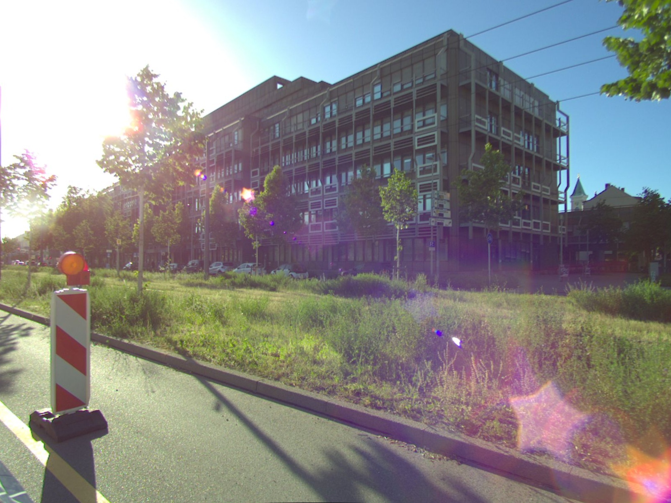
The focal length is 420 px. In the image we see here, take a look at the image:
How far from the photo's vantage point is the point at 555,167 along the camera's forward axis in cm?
5016

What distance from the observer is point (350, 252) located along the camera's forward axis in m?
45.5

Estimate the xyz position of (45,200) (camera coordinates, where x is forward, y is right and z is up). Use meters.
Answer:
(15.54, -11.13, 1.91)

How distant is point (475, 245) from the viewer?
126 ft

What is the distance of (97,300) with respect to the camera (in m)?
8.79

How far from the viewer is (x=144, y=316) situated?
28.6 feet

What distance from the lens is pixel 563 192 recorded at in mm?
51644

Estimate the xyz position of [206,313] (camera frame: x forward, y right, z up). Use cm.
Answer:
(976, -306, -143)

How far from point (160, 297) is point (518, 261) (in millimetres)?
42760

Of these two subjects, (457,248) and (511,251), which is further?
(511,251)

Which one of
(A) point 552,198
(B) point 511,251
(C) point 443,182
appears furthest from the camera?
(A) point 552,198

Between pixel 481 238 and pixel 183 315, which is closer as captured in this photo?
pixel 183 315

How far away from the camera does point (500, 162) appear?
26282 mm

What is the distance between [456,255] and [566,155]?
25.6 m

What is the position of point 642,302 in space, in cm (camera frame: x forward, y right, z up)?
(1128, 797, -128)

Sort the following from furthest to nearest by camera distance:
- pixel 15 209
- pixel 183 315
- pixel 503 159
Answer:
1. pixel 503 159
2. pixel 15 209
3. pixel 183 315

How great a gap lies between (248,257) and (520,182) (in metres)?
34.3

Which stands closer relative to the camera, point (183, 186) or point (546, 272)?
point (183, 186)

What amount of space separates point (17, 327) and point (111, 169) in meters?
3.97

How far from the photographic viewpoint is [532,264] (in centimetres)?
4684

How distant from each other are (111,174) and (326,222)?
142 ft

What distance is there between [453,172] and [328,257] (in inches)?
670

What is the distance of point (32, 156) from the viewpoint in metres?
16.1
